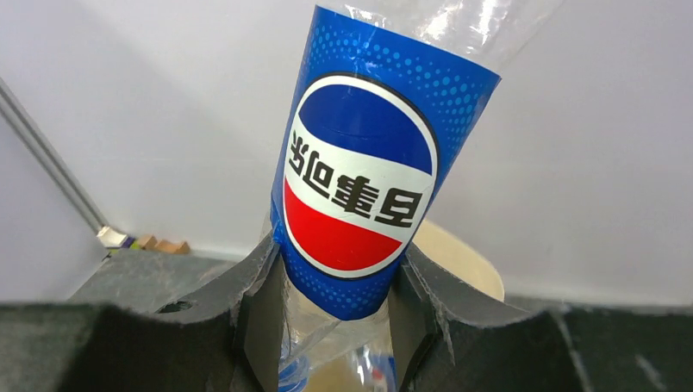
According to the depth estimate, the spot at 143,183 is 776 millimetres from the camera.
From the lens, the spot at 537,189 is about 521 millimetres away.
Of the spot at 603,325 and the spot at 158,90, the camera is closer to the spot at 603,325.
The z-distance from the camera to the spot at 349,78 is 90 millimetres.
